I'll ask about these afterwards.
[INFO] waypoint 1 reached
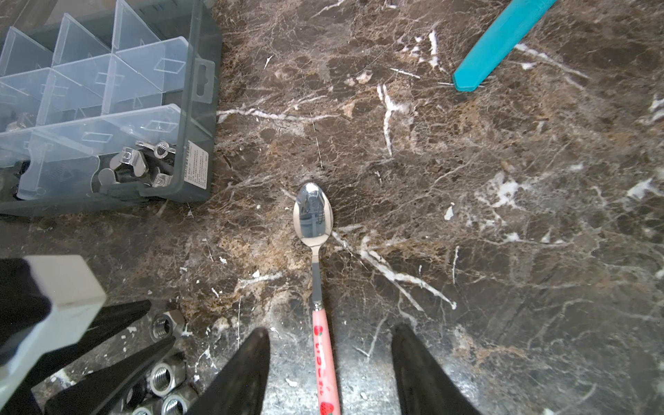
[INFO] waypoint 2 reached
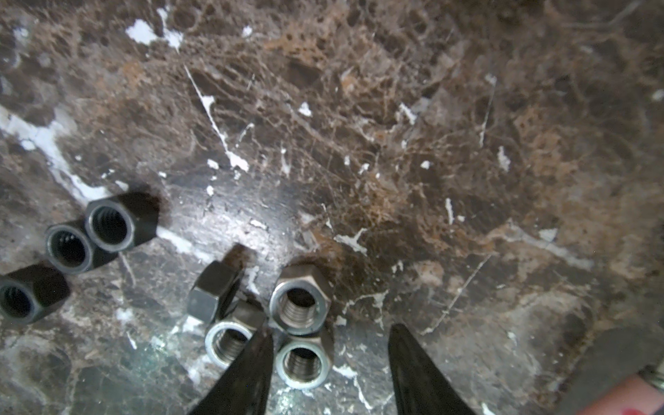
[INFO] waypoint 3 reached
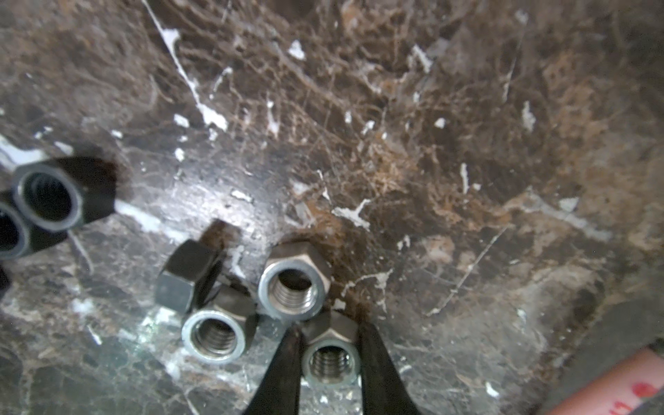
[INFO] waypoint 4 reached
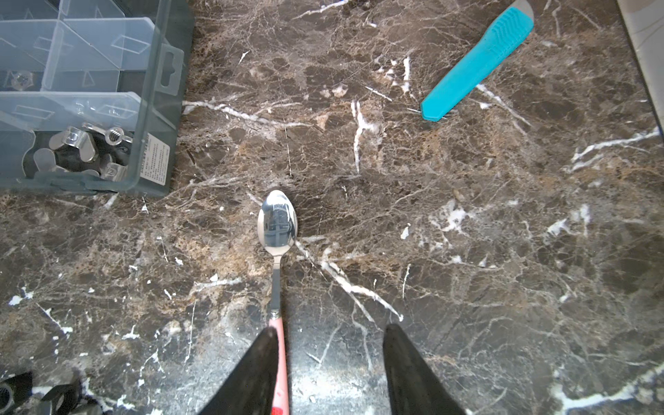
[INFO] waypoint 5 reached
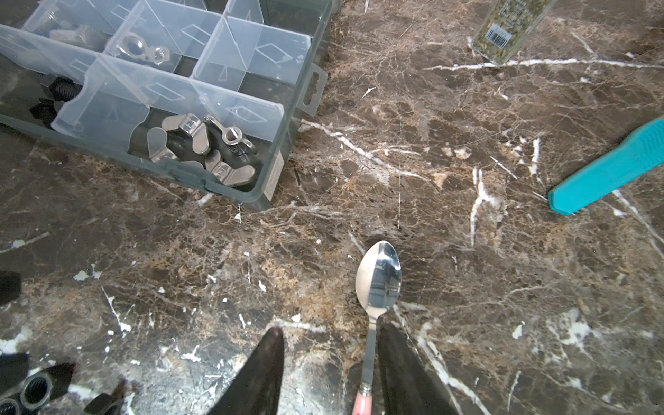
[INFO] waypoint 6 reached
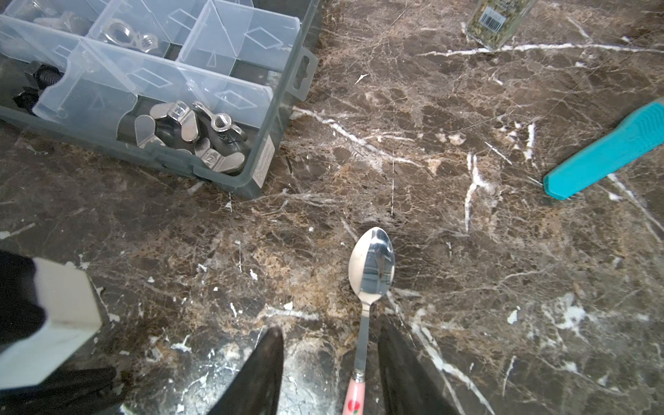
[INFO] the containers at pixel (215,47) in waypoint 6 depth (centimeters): 20
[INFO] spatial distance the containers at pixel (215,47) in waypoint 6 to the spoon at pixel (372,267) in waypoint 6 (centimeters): 22
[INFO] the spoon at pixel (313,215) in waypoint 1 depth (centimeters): 19
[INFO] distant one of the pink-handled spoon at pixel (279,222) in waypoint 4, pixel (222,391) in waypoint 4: pink-handled spoon at pixel (279,222) in waypoint 4
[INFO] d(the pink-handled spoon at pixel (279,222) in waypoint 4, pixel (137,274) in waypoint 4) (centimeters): 14
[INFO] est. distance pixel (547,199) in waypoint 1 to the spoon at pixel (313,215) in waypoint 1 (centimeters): 19
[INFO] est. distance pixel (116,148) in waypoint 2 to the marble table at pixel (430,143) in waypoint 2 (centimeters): 13
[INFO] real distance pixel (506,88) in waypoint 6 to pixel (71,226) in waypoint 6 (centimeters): 42
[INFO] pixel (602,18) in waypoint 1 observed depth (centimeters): 21
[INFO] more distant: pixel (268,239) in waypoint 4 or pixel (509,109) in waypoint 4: pixel (509,109) in waypoint 4
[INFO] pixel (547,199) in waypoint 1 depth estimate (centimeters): 18
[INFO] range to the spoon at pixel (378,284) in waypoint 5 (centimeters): 17
